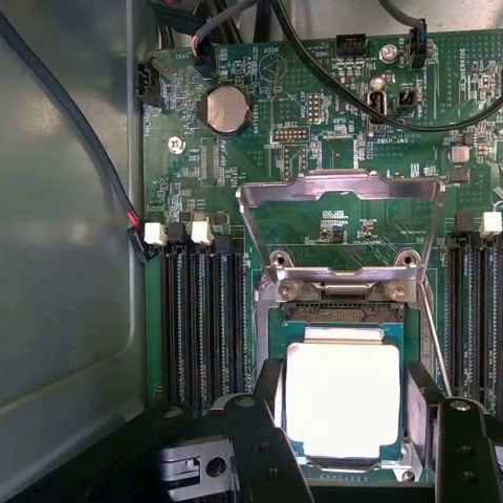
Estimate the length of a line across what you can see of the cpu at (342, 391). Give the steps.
Actual size: about 3.8 cm
Endpoints: (341, 457), (343, 344)
Apparent size = sqrt((343 - 341)^2 + (457 - 344)^2) = 113 px
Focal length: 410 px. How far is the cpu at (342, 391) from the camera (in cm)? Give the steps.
Distance from the camera = focal length * actual size / apparent size = 410 * 3.8 / 113 = 13.8 cm
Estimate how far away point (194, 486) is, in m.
0.096
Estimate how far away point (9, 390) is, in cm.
11.9
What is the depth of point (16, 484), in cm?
12.2
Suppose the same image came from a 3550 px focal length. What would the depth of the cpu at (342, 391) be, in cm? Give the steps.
Distance from the camera = focal length * actual size / apparent size = 3550 * 3.8 / 113 = 119.4 cm
